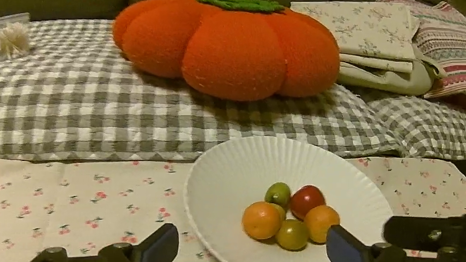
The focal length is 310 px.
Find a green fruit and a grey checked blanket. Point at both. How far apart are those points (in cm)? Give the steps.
Green fruit: at (292, 236), depth ≈ 26.9 cm
Grey checked blanket: at (69, 100), depth ≈ 32.4 cm
Difference across the image ≈ 29.4 cm
Depth difference = 32.4 - 26.9 = 5.5 cm
Straight-line distance = sqrt(difference across the image^2 + depth difference^2) = sqrt(29.4^2 + 5.5^2) = 29.9 cm
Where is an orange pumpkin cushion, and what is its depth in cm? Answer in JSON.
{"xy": [237, 55], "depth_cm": 34.1}
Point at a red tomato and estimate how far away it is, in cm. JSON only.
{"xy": [308, 197], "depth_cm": 30.4}
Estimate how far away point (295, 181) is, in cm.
34.9
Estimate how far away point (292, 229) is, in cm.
27.0
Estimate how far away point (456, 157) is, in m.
0.508
